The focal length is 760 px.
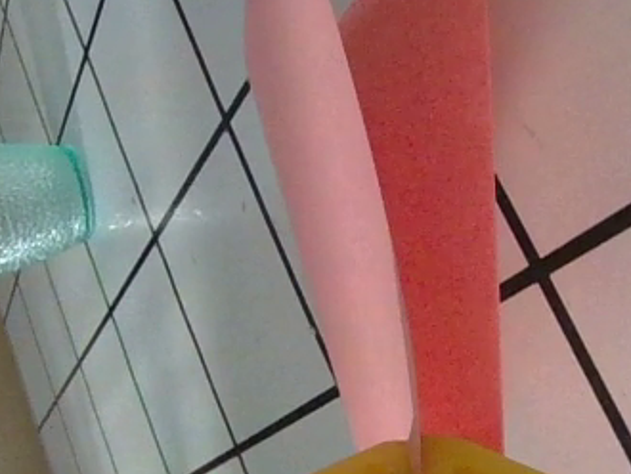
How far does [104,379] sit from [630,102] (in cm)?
39.9

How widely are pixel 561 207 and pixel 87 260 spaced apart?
347 millimetres

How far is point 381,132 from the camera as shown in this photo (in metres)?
0.179

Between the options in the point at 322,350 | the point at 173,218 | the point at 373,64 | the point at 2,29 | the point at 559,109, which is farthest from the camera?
the point at 2,29

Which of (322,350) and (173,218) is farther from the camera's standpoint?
(173,218)

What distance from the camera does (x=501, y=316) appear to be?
0.174 m

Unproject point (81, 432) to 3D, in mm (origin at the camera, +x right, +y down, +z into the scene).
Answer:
(-161, 135, 550)

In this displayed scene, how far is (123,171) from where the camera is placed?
1.202 feet

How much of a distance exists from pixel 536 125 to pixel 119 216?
0.271 meters

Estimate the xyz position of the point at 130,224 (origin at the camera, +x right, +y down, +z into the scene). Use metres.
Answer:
(-0.087, -0.006, 0.372)

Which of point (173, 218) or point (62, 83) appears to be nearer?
point (173, 218)

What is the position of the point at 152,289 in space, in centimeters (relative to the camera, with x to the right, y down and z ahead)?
(-7.6, 2.4, 36.7)

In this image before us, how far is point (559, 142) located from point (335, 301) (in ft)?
0.283

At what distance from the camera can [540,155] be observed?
0.153 metres

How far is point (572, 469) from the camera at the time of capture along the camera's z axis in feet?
0.542

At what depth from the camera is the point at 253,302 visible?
280mm

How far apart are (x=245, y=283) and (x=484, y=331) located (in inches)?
4.98

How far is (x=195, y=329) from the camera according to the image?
332 mm

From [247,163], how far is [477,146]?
0.114 metres

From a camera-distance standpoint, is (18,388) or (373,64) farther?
(18,388)

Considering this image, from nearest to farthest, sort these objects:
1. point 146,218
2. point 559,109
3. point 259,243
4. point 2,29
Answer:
point 559,109
point 259,243
point 146,218
point 2,29

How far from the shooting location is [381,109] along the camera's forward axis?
7.01 inches

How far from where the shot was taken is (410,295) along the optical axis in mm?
184
